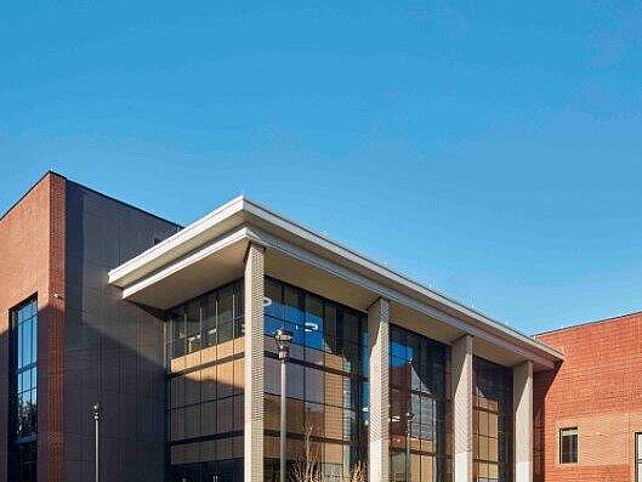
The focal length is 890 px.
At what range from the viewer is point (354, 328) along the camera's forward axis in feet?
164

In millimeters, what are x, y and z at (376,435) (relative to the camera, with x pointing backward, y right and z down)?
(-47608, 3016, 10476)

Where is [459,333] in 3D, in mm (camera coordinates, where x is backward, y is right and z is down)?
(-56493, 8870, 5930)

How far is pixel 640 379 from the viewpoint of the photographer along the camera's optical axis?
5819 cm

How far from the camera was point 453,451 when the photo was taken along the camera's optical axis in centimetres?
5615

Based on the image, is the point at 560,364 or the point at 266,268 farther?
the point at 560,364

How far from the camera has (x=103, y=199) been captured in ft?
158

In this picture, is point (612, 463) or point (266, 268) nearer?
point (266, 268)

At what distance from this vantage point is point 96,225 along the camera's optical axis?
47449mm

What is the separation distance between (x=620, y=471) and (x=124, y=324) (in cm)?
3389

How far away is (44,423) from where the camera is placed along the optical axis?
43.9m

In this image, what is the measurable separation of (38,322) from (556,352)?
36.2 m

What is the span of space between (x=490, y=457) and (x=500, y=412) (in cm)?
367

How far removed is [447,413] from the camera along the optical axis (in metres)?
56.8

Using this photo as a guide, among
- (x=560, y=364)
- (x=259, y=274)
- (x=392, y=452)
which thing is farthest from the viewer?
(x=560, y=364)

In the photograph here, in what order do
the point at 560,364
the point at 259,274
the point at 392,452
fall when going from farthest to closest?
the point at 560,364, the point at 392,452, the point at 259,274

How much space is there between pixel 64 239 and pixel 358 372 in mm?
17196

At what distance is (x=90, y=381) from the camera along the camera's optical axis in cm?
4538

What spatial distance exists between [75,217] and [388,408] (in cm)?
1987

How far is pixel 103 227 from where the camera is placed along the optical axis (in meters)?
47.8

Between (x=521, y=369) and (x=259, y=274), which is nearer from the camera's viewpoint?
(x=259, y=274)

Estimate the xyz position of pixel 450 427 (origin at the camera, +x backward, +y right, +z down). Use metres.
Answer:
(-56.52, 8.34, 12.01)

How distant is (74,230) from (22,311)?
224 inches
